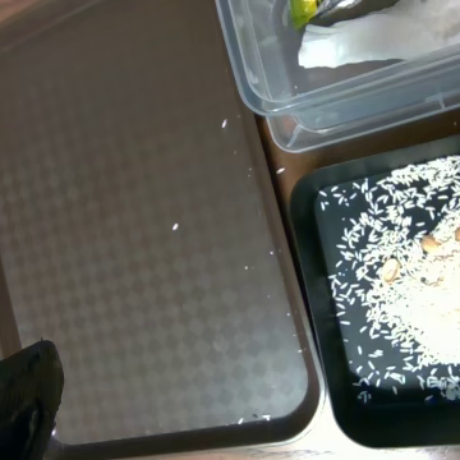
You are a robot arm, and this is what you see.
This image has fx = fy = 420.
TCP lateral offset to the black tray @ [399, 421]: 4 in to the right
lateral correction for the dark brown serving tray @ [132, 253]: 4 in to the left
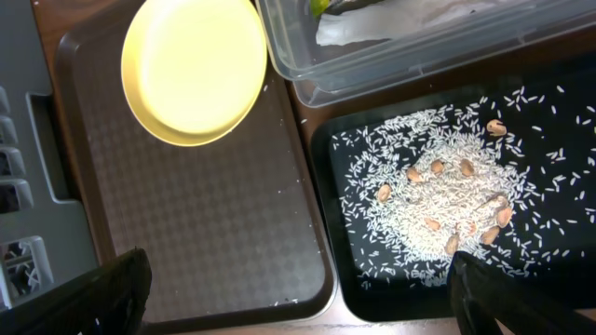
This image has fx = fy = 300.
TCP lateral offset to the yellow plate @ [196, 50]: 5 in to the left
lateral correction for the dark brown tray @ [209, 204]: 4 in to the left
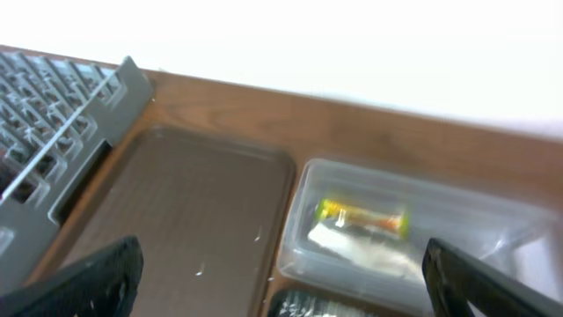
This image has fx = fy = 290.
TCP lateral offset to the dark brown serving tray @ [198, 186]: 5 in to the left
